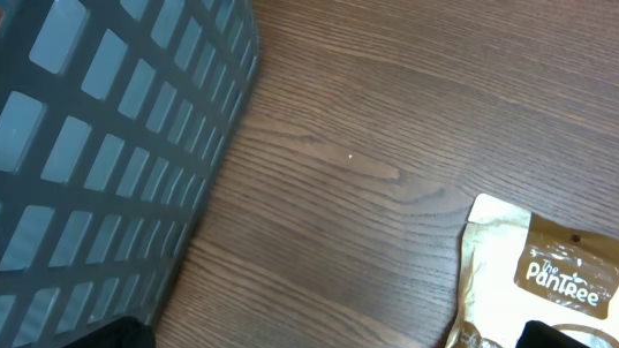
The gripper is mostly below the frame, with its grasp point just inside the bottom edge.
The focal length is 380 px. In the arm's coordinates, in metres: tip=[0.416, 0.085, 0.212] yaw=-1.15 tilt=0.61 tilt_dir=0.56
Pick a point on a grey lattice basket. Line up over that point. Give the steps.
Grey lattice basket: pixel (104, 82)
Spot straight below the gripper: (350, 287)
Offset right in the picture ≈ -0.095 m
Offset up in the picture ≈ 0.091 m
Picture right, in the arm's axes = (cos(yaw), sin(yaw)) = (cos(-1.15), sin(-1.15)) = (0.408, -0.913)
Picture up, in the arm's axes = (-sin(yaw), cos(yaw)) = (0.913, 0.408)
Move = offset right * picture right + offset up * picture up = -0.095 * (0.408, -0.913) + 0.091 * (0.913, 0.408) = (0.044, 0.124) m
New position = tip + move = (0.416, 0.085) + (0.044, 0.124) = (0.460, 0.209) m
Length of the move = sqrt(0.044^2 + 0.124^2) = 0.132 m
Lined up to begin with (within 0.02 m)? 0.132 >= 0.02, so no
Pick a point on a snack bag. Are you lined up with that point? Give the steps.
Snack bag: pixel (548, 272)
Spot straight below the gripper: (350, 287)
Offset right in the picture ≈ 0.147 m
Offset up in the picture ≈ 0.014 m
Picture right, in the arm's axes = (cos(yaw), sin(yaw)) = (cos(-1.15), sin(-1.15)) = (0.408, -0.913)
Picture up, in the arm's axes = (-sin(yaw), cos(yaw)) = (0.913, 0.408)
Move = offset right * picture right + offset up * picture up = 0.147 * (0.408, -0.913) + 0.014 * (0.913, 0.408) = (0.073, -0.128) m
New position = tip + move = (0.416, 0.085) + (0.073, -0.128) = (0.489, -0.043) m
Length of the move = sqrt(0.073^2 + (-0.128)^2) = 0.147 m
Lined up (within 0.02 m)? 0.147 >= 0.02, so no
